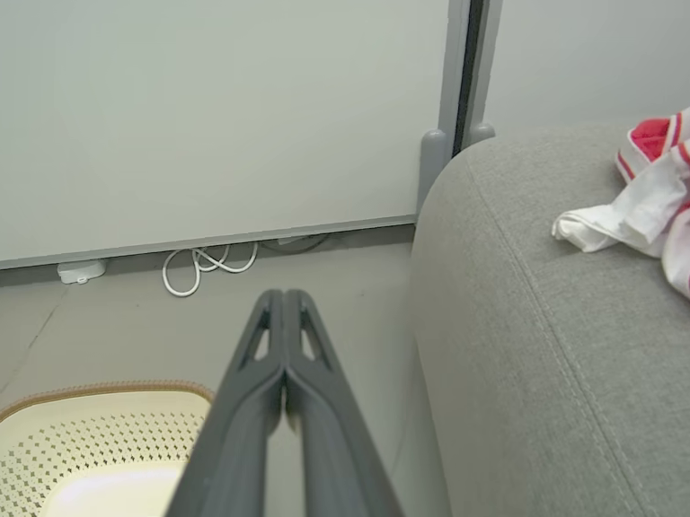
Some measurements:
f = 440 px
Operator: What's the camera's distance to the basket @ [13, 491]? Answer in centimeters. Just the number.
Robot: 44.8
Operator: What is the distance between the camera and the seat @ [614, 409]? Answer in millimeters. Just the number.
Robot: 233
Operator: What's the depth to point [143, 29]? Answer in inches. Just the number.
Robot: 23.6
